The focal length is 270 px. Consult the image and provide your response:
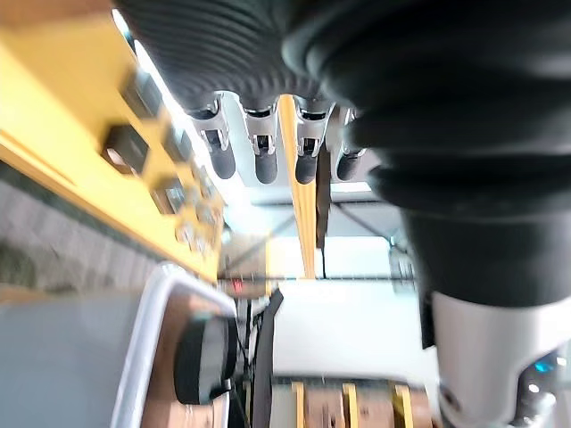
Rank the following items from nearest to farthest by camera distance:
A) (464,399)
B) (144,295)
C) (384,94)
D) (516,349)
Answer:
(384,94) → (516,349) → (464,399) → (144,295)

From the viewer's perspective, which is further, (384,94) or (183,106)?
(183,106)

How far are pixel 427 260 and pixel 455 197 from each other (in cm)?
3.3

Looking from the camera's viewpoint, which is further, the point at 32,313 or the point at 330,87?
the point at 32,313

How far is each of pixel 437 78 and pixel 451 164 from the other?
19 millimetres

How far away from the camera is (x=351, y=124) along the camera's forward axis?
69 mm

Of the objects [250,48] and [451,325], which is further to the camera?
[451,325]

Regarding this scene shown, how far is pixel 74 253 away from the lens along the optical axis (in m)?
0.792

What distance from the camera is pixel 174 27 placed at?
0.213 feet

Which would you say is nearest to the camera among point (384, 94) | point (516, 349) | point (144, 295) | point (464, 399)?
point (384, 94)

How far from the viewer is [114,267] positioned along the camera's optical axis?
941mm

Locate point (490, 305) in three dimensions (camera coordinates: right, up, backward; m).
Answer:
(0.061, -0.026, -0.084)

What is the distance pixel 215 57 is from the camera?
7.4 cm

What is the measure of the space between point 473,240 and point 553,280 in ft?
0.070

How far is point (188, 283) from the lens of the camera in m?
0.390

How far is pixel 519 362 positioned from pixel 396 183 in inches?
3.16

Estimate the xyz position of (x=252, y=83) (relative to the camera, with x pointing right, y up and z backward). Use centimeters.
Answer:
(-1.3, 4.3, -8.3)

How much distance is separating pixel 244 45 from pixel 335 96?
0.027 meters

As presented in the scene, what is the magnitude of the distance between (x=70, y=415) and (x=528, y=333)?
0.455 m

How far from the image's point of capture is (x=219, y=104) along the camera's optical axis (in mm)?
108

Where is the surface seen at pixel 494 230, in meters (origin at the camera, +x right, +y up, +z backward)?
(0.051, -0.002, -0.069)

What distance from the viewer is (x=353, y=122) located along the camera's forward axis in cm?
6.8

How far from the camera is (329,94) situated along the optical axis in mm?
71
